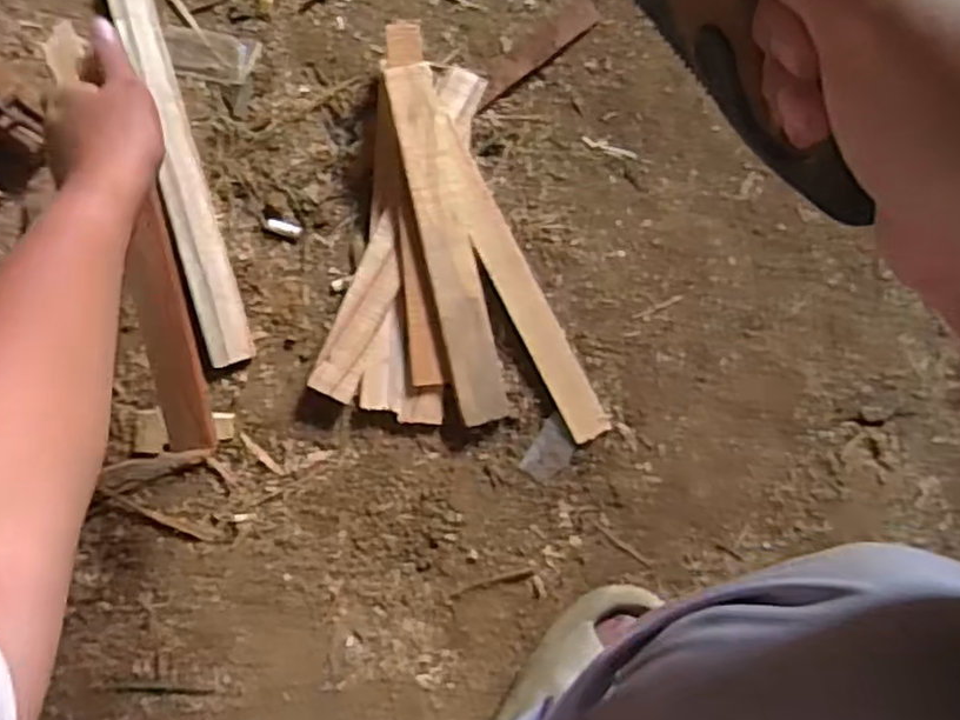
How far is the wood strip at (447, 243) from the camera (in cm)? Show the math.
Endpoints: (402, 64), (488, 424)
Physical size: about 30.4 cm
Size in pixels = sqrt((488 - 402)^2 + (424 - 64)^2) = 370 px
Focal length: about 780 px
Distance from the camera = focal length * physical size / size in pixels = 780 * 30.4 / 370 = 64.1 cm
